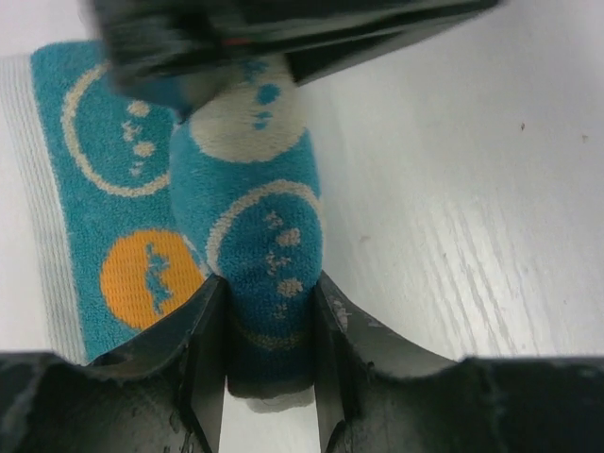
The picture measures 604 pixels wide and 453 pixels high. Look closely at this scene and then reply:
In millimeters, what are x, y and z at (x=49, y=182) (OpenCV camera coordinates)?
(-113, -20, 174)

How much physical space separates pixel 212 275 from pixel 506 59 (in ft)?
0.424

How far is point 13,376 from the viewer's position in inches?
1.24

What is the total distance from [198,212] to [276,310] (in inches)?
1.52

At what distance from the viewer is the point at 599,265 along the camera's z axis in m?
0.151

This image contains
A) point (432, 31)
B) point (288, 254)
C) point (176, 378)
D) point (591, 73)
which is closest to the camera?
point (176, 378)

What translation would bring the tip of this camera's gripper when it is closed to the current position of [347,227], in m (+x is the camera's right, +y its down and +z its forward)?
(0.029, -0.019, 0.012)

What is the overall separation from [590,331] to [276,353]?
0.115m

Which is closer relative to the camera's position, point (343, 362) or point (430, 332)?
point (343, 362)

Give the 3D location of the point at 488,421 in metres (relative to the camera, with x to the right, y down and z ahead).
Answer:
(0.016, 0.017, 0.036)

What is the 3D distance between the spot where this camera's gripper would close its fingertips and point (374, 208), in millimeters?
48

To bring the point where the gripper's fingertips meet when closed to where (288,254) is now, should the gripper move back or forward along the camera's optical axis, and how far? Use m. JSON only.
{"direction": "back", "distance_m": 0.027}

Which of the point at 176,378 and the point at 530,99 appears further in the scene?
the point at 530,99

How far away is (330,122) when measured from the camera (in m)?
0.160

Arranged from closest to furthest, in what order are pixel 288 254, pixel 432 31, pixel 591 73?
pixel 432 31
pixel 288 254
pixel 591 73

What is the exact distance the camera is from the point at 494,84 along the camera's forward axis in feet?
0.500

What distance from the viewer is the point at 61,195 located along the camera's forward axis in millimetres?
172

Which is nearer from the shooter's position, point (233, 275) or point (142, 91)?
point (142, 91)

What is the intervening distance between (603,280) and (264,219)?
12.4 cm

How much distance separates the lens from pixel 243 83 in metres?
0.123

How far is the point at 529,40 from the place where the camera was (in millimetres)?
151

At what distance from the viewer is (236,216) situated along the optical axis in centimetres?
12.2

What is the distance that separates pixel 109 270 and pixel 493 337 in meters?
0.156

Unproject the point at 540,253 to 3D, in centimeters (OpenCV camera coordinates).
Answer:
(8.6, 1.0, 15.3)

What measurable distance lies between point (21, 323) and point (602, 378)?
21.4 centimetres

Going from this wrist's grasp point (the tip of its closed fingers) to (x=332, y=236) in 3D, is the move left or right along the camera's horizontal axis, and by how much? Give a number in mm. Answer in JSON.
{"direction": "right", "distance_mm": 24}

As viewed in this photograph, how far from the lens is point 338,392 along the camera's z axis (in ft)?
0.295
